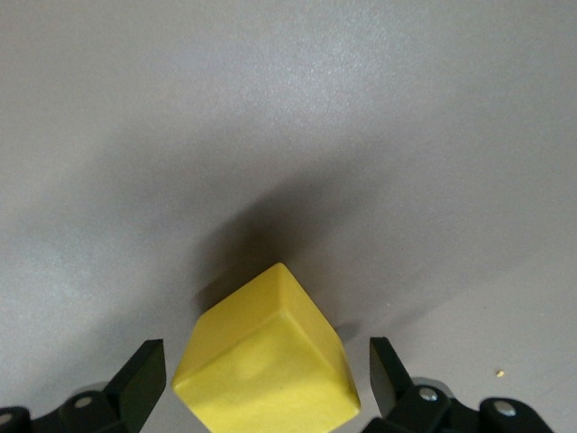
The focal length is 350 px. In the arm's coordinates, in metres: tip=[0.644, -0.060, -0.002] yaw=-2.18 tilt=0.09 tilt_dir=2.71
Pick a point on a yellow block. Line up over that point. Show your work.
Yellow block: pixel (263, 367)
Going straight down, the gripper lands at: (267, 344)
Error right in the image ~ 0.002 m
Error up in the image ~ 0.018 m (measured parallel to the ground, though from here the point appears below the landing spot)
Image right, in the arm's axes = (cos(yaw), sin(yaw)) = (cos(-2.18), sin(-2.18)) = (-0.572, -0.820)
Image up, in the arm's axes = (-sin(yaw), cos(yaw)) = (0.820, -0.572)
Move = error right * image right + error up * image up = 0.002 * (-0.572, -0.820) + 0.018 * (0.820, -0.572) = (0.014, -0.012) m
Target = tip + move = (0.644, -0.060) + (0.014, -0.012) = (0.658, -0.072) m
Length of the move = sqrt(0.014**2 + (-0.012)**2) = 0.018 m
Already lined up (within 0.02 m)? 0.018 < 0.02, so yes
